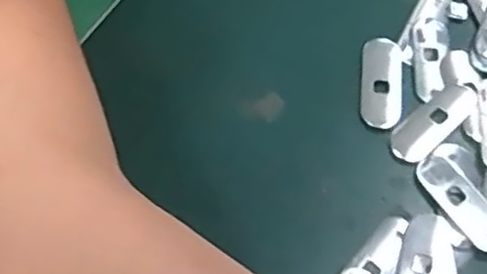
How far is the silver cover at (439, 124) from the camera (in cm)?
32.0
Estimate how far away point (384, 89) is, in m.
0.331
